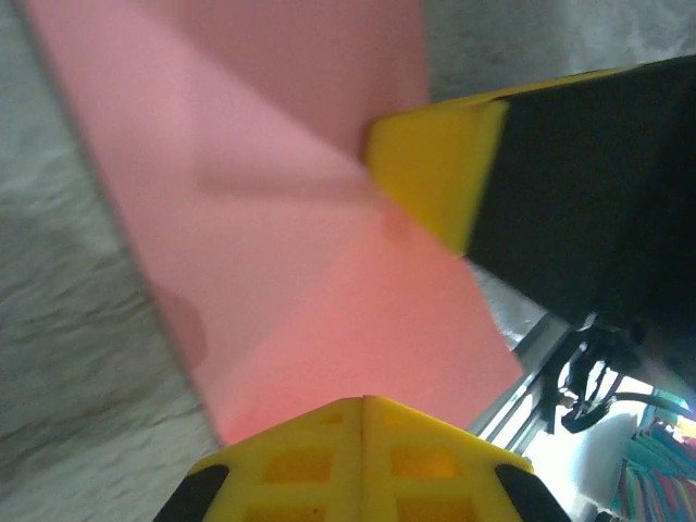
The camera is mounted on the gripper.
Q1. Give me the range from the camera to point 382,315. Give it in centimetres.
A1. 14.4 centimetres

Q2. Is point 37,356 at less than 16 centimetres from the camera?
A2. Yes

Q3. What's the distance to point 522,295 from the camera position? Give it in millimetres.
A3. 99 millimetres

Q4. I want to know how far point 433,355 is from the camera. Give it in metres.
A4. 0.170 metres

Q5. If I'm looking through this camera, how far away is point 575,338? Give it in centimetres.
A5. 29.2 centimetres

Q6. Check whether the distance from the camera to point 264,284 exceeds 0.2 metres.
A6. No

